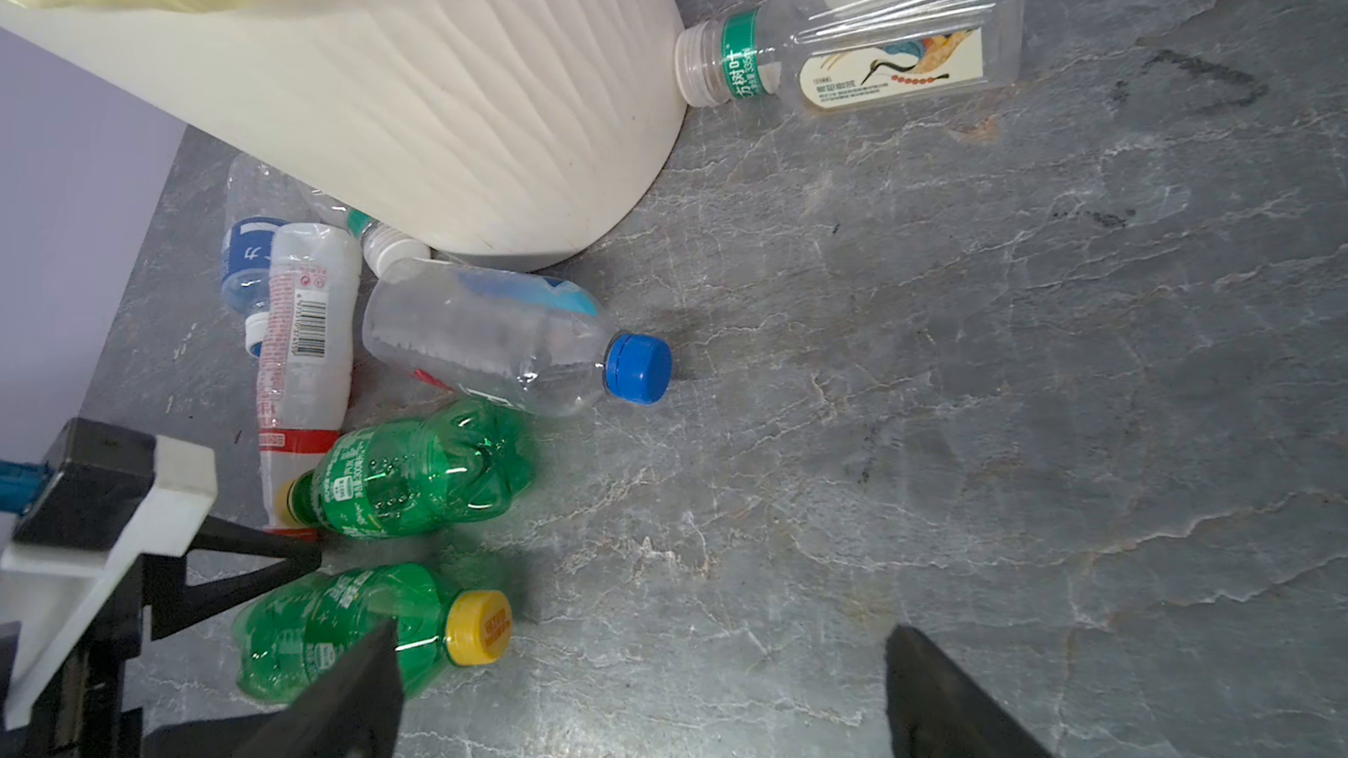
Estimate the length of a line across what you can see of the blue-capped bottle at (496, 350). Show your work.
Actual size ≈ 6.2 cm
Opposite edges: (482, 397), (521, 274)
Size in pixels = √((521 − 482)² + (397 − 274)²) = 129 px
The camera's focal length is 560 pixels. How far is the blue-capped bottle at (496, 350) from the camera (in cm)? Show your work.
Depth = focal length × actual size ÷ size in pixels = 560 × 6.2 ÷ 129 = 26.9 cm
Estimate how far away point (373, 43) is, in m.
0.20
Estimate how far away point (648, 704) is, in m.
0.26
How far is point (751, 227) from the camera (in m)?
0.30
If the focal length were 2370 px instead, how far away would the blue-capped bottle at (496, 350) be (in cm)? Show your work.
Depth = focal length × actual size ÷ size in pixels = 2370 × 6.2 ÷ 129 = 113.9 cm
